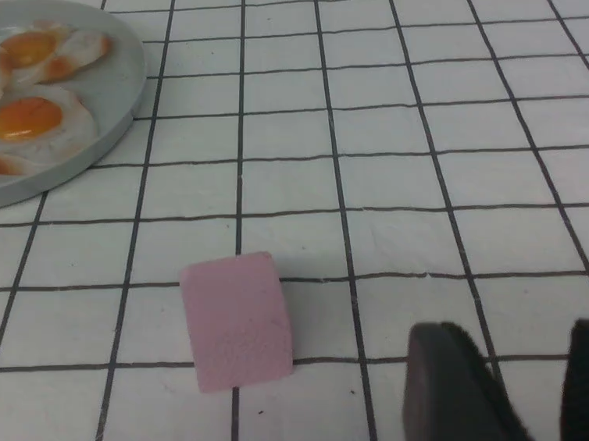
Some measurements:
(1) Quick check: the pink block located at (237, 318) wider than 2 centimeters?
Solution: Yes.
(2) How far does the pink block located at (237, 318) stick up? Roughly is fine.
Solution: Approx. 4 centimeters.
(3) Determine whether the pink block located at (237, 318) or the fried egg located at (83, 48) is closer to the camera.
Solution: The pink block.
